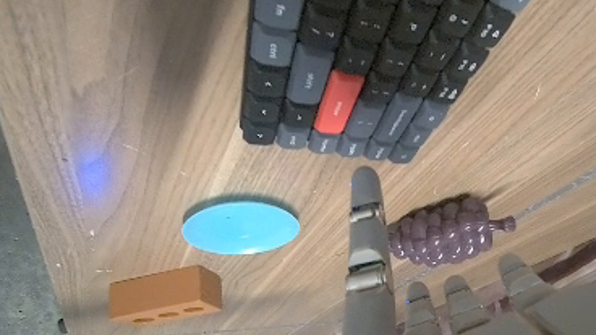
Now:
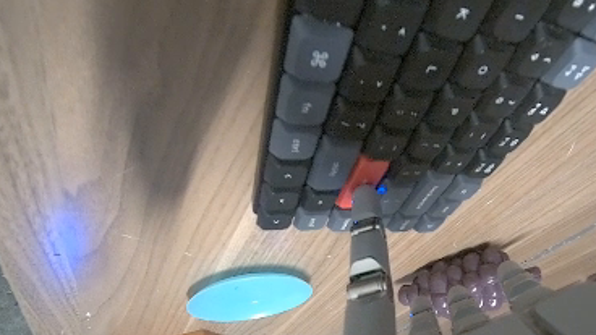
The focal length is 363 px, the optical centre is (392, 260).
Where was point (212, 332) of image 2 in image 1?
[208, 269]
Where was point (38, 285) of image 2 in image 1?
[47, 193]
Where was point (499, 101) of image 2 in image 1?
[453, 18]
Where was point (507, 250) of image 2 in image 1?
[488, 204]
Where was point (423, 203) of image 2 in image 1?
[394, 128]
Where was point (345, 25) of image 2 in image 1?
out of view
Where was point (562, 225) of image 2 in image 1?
[540, 181]
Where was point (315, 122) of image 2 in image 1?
[289, 26]
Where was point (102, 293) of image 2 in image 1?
[105, 210]
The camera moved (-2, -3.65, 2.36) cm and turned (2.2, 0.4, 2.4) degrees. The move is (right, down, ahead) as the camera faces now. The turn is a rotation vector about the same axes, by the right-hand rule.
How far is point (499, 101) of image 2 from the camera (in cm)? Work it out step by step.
Match in image 1: (453, 18)
Lens distortion: small, but non-square pixels can throw off triangulation
Estimated depth ≈ 14.2 cm
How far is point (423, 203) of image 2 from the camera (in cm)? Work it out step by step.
Match in image 1: (394, 128)
Lens distortion: small, but non-square pixels can throw off triangulation
Estimated depth ≈ 20.0 cm
